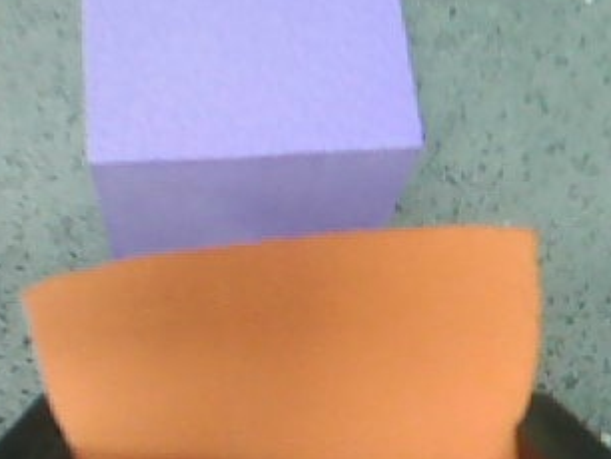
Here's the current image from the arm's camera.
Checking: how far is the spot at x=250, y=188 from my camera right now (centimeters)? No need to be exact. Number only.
19
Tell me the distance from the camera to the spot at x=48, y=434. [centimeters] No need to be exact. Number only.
11
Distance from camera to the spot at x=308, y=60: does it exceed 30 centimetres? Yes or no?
No.
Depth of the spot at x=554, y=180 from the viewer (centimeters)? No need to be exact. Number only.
24
